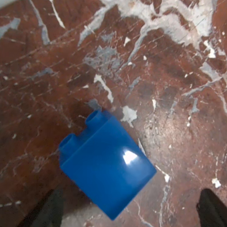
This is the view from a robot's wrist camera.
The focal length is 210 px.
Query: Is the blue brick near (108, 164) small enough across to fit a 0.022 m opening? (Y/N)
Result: N.
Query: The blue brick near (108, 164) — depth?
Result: Roughly 0.098 m.
